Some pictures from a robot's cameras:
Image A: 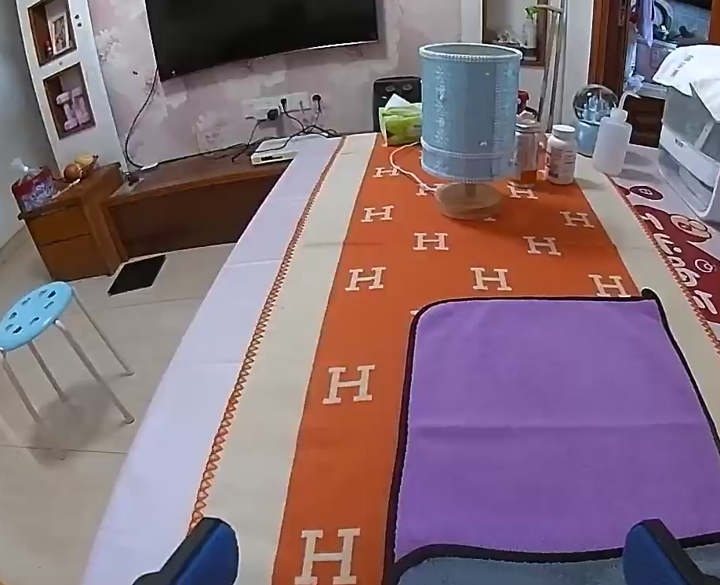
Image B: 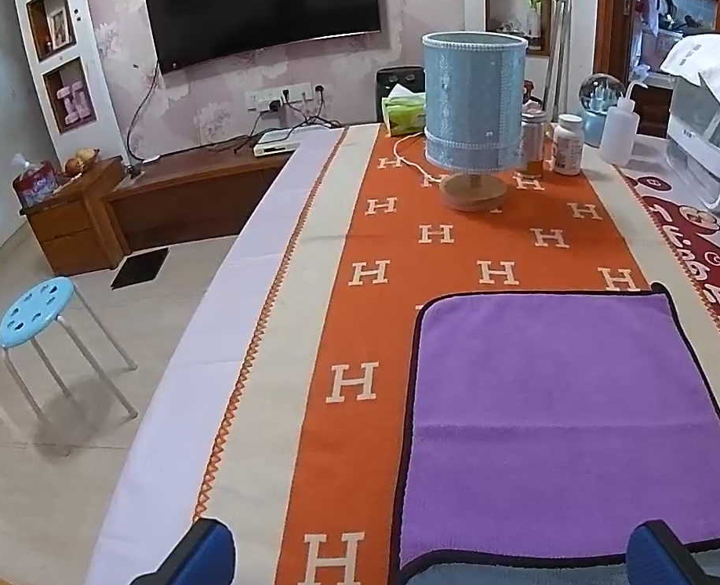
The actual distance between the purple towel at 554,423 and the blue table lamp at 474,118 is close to 40 centimetres.
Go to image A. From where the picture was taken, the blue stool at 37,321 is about 121 centimetres away.
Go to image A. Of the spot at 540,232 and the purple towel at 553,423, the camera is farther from the spot at 540,232.
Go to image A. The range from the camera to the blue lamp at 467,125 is 60 centimetres.
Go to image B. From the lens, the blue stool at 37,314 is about 123 centimetres away.
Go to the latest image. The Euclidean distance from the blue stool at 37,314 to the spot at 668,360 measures 152 centimetres.
